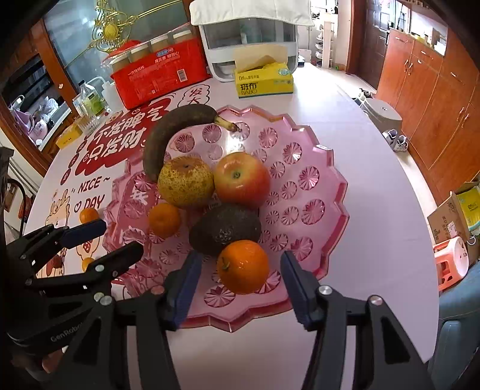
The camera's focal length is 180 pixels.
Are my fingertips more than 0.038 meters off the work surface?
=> yes
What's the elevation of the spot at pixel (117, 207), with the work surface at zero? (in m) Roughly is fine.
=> Its height is 0.06 meters.
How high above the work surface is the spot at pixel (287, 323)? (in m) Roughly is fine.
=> It's 0.00 meters up.
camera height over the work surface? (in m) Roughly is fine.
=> The camera is at 0.21 meters.
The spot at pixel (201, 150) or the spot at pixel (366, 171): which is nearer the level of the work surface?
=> It's the spot at pixel (366, 171).
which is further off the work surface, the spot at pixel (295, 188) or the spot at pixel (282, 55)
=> It's the spot at pixel (282, 55).
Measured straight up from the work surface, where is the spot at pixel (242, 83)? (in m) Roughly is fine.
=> It's 0.04 meters up.
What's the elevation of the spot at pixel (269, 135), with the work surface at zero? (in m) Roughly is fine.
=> Its height is 0.04 meters.
